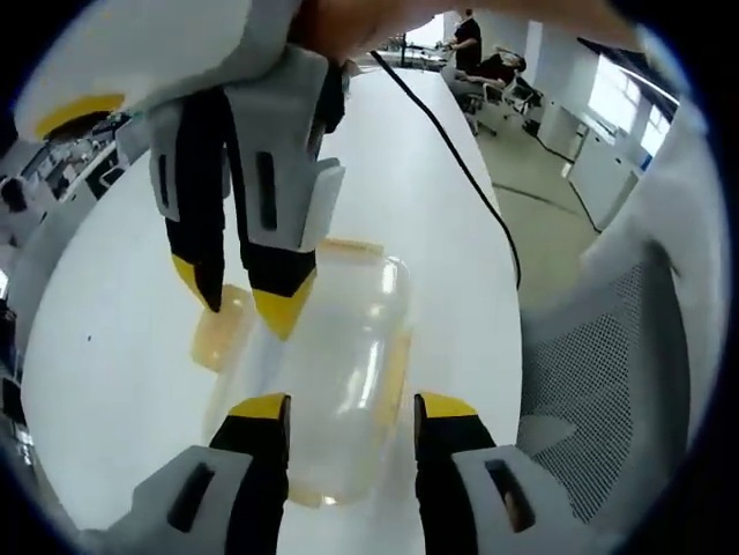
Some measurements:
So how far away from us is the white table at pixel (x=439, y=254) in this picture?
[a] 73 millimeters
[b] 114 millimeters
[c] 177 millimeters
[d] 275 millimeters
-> d
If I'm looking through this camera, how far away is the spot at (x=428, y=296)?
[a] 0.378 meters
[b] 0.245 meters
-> b
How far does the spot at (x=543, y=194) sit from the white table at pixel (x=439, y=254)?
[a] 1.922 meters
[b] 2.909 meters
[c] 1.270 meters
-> a
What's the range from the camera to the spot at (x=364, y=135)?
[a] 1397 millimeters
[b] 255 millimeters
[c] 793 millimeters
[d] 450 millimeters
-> d
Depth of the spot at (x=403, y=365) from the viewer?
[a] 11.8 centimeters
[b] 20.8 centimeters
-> b
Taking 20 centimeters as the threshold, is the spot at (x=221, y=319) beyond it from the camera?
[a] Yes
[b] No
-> b
